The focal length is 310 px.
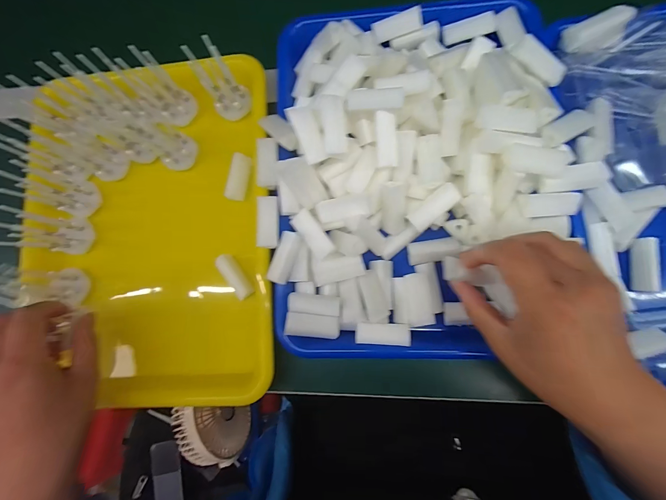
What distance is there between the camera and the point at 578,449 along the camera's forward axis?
23.3 centimetres

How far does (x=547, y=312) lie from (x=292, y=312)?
18.3 cm

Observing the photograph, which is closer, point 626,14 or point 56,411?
point 56,411

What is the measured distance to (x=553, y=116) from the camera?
0.239m

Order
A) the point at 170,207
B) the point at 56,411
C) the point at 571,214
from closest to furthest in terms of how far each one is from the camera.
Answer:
the point at 56,411 < the point at 571,214 < the point at 170,207

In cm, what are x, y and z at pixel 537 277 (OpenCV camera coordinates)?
(11.7, 1.6, 17.5)

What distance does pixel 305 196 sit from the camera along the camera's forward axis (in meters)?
0.273

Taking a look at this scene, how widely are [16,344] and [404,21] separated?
415mm

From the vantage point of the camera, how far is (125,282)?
34.0 cm

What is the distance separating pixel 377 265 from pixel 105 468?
79.3 cm

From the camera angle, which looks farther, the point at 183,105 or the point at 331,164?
the point at 183,105

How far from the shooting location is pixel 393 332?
267 millimetres

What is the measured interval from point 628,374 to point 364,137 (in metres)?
0.244

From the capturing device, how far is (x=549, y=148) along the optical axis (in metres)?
0.242

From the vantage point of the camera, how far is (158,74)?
11.50 inches

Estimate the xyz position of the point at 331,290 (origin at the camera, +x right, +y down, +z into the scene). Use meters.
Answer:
(-0.002, 0.037, 0.283)

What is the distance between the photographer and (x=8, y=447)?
202mm

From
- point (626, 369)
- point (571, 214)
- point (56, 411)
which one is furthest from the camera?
point (571, 214)

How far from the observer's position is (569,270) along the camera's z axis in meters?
0.183

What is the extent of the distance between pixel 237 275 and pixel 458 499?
0.242 metres

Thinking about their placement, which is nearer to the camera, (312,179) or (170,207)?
(312,179)

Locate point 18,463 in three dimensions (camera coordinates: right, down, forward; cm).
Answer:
(-21.0, 14.3, 20.4)

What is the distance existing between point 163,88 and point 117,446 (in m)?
0.773
